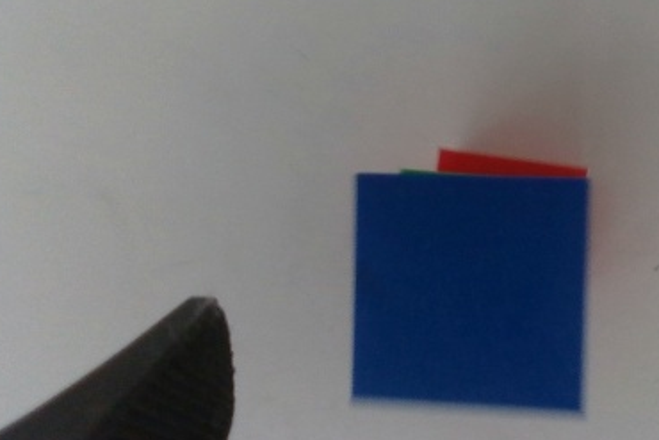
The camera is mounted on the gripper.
How far are the pincers' tips from the blue cube near x=472, y=291 (centimetres)?
Answer: 6.5cm
